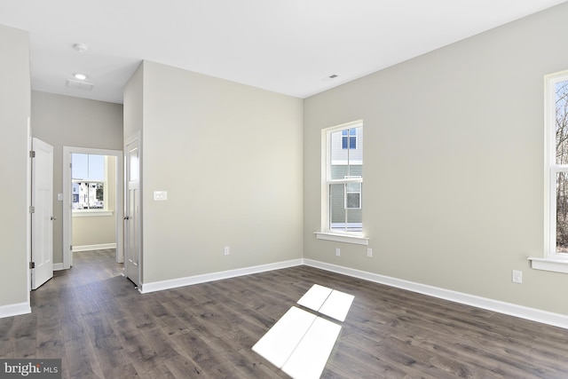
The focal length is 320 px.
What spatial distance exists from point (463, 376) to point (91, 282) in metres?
4.62

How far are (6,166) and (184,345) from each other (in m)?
2.60

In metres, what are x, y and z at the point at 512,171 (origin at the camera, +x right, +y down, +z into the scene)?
(2.30, -0.18, 3.21)

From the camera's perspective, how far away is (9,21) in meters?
3.19

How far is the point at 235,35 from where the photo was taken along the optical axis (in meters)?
3.50

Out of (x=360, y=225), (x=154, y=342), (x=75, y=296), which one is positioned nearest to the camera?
(x=154, y=342)

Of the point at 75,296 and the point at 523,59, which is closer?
the point at 523,59

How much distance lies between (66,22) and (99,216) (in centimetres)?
516

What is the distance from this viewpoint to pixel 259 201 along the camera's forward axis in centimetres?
523

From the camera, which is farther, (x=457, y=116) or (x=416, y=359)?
(x=457, y=116)

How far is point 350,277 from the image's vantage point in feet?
15.6

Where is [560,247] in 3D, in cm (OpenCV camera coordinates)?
(261, 54, 301)

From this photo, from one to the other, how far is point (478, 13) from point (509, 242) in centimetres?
227

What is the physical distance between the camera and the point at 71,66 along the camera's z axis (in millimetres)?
4281

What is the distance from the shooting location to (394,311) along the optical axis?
3346mm

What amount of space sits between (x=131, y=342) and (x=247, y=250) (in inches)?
98.0

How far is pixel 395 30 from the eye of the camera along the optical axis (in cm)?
340

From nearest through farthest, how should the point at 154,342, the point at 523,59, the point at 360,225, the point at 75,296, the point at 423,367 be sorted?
the point at 423,367 → the point at 154,342 → the point at 523,59 → the point at 75,296 → the point at 360,225

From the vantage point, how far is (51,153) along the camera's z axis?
4836 mm

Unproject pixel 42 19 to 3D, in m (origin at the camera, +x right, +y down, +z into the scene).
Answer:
(-2.37, -1.67, 3.14)

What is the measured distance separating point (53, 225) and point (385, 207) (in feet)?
17.8

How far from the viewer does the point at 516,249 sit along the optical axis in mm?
3176

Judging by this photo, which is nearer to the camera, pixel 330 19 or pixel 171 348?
pixel 171 348
